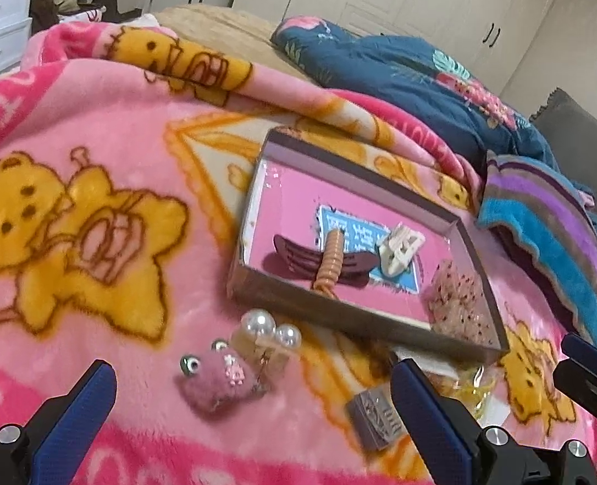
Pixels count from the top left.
deeper of the spot at pixel (340, 186) and the spot at pixel (429, 442) = spot at pixel (340, 186)
deeper of the spot at pixel (222, 92) and the spot at pixel (78, 329) = spot at pixel (222, 92)
deeper of the spot at pixel (250, 168) and the spot at pixel (461, 352) = spot at pixel (250, 168)
the spot at pixel (352, 271) depth (from camera) (cm) = 31
straight-line distance the spot at pixel (222, 92) to the spot at pixel (429, 442) (cm) = 52
true distance the spot at pixel (461, 352) to the spot at pixel (78, 329) (cm) = 33
d(the spot at pixel (340, 186), the spot at pixel (250, 168)) (cm) = 12
